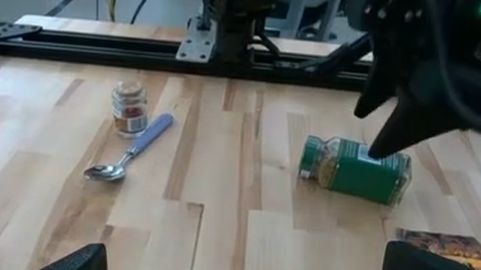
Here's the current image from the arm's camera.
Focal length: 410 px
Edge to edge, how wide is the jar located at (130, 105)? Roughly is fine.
4 cm
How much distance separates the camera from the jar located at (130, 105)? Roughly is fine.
47 cm
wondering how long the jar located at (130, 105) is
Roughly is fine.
6 cm
